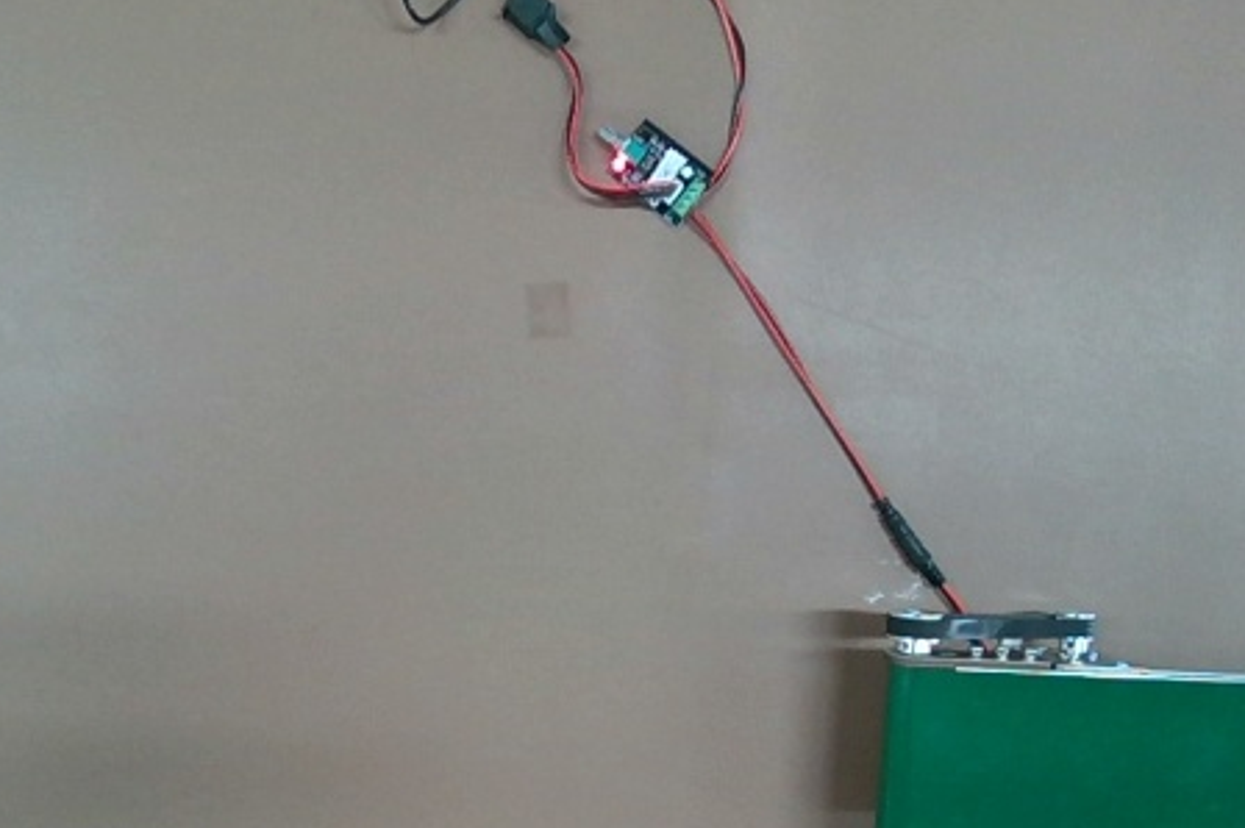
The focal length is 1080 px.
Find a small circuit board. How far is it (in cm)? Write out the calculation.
Position in the image: (648, 159)
Edge pixels: (608, 131), (698, 202)
Size in pixels = √((698 − 608)² + (202 − 131)²) = 115 px
Real size ≈ 6.2 cm
Distance = focal length × real size ÷ size in pixels = 1080 × 6.2 ÷ 115 = 58.2 cm
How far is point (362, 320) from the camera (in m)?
0.591
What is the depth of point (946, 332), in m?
0.600
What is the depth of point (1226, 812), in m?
0.560
